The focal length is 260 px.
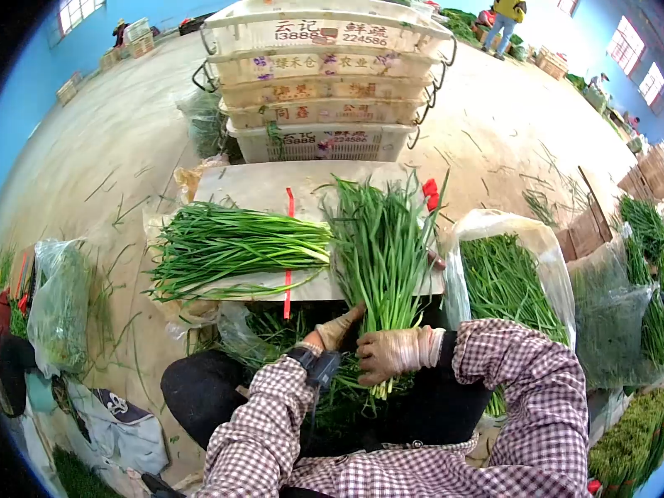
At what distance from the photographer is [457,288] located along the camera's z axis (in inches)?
22.17

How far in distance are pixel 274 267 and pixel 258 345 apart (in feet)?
0.742

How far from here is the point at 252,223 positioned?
0.584m

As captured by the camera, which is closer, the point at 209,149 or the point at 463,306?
the point at 463,306

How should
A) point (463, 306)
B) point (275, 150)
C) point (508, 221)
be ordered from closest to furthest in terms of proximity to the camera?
1. point (463, 306)
2. point (508, 221)
3. point (275, 150)

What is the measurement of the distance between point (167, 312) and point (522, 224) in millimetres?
1155

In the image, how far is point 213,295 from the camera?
560 millimetres

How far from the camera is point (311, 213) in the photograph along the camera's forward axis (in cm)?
65.1

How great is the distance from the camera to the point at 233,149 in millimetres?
1107

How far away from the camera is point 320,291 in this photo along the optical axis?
22.11 inches

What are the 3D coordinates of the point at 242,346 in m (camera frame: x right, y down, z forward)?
(-0.246, 0.260, 0.627)

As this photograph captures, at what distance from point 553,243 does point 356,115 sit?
73.6cm

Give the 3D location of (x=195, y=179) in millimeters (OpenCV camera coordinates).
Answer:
(-505, -253, 816)

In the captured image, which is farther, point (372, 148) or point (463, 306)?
point (372, 148)

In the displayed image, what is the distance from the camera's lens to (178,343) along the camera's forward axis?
30.39 inches

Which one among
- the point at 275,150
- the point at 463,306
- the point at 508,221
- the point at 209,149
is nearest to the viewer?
the point at 463,306

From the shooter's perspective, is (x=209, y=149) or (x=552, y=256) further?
(x=209, y=149)

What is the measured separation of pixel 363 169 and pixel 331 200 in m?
0.159

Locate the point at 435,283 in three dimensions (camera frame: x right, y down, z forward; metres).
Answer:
(0.251, 0.084, 0.579)

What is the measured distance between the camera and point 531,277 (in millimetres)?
614

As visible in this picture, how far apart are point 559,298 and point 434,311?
0.450 m

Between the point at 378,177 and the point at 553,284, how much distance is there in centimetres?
67.1

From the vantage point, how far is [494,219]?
592 millimetres
